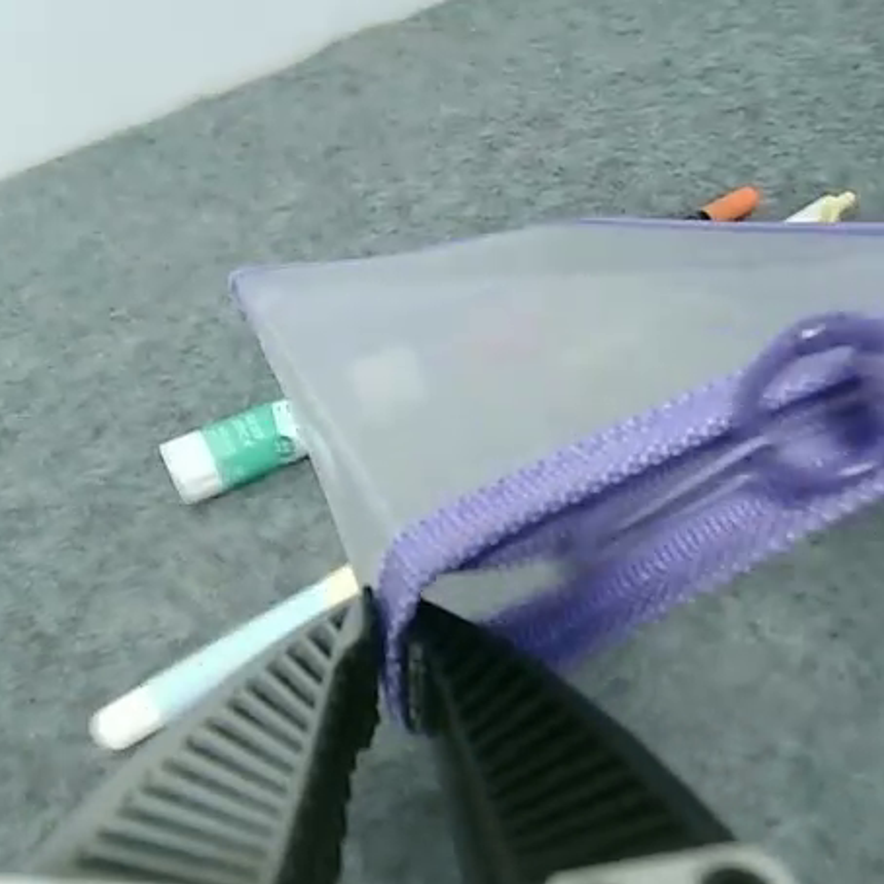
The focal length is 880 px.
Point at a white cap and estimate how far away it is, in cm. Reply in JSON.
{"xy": [185, 456], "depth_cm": 26.3}
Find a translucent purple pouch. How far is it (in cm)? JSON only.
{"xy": [766, 400], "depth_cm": 12.6}
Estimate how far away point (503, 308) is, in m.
0.296
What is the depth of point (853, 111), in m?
0.378
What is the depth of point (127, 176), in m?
0.408
